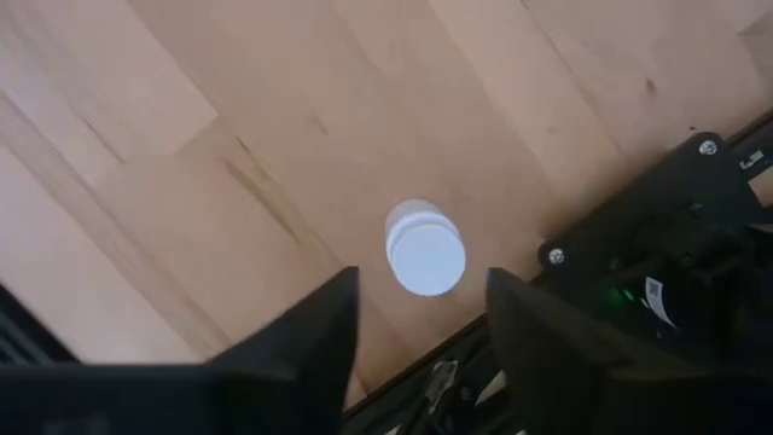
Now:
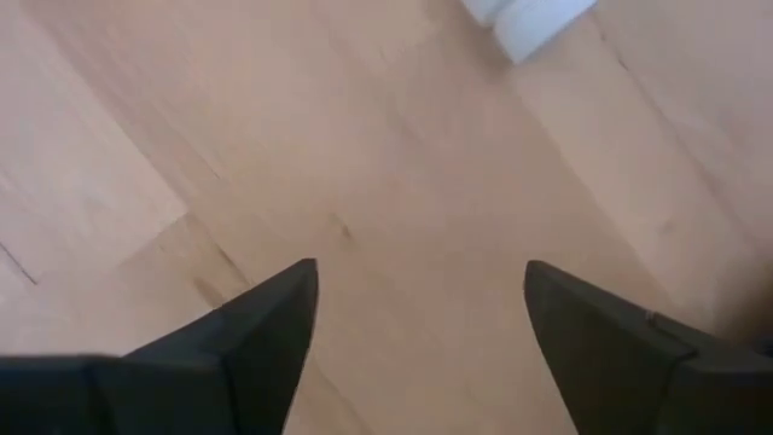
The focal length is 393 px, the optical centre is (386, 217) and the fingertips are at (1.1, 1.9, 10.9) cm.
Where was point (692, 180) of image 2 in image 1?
[572, 93]
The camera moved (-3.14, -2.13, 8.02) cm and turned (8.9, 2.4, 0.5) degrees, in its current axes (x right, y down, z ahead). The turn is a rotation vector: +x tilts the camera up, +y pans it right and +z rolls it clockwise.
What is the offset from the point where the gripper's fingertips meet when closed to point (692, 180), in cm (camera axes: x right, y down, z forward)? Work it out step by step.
Match in image 1: (572, 93)
Lens distortion: small
With the camera's turn undone = (572, 93) rotated by (-8.9, -2.4, -0.5) degrees = (545, 158)
Shift in x = 545 − 692 = -147 px
Pixels from centre = 545 − 386 = 159 px
Depth = (focal length × move right − pixels from centre × move ahead) / shift = (393 × (-3.14) − 159 × 8.02) / (-147) = (-1234.02 − 1275.18) / (-147) = -2509.2 / (-147) = 17.1 cm
Right of the camera ≈ 13.5 cm
Down from the camera ≈ -1.6 cm
From the fingertips = (right, down, depth) − fingertips = (13.5, -1.6, 17.1) − (1.1, 1.9, 10.9) = (12.4, -3.5, 6.2) cm
Would the fingertips close on that exact spot? no
